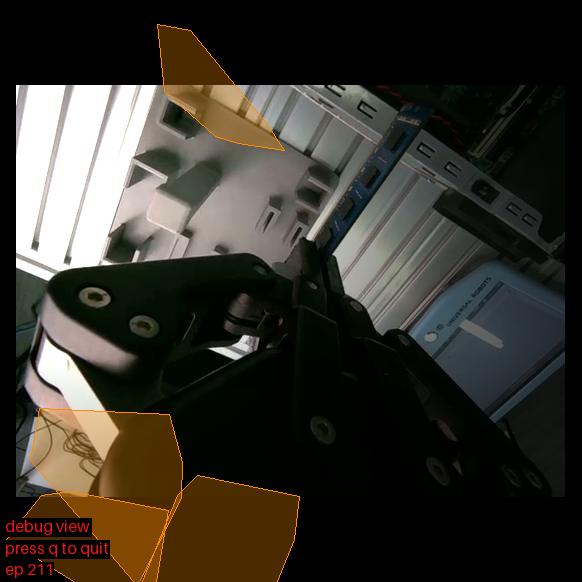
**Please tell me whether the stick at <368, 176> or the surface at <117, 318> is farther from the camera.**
stick at <368, 176>

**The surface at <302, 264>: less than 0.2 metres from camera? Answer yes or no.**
Yes.

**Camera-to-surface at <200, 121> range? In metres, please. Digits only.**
0.345

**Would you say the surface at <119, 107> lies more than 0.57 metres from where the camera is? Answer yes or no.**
No.

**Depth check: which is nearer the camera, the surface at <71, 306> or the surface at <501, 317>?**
surface at <71, 306>

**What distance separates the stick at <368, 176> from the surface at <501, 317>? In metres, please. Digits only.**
0.382

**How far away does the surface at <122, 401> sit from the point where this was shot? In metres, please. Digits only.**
0.069

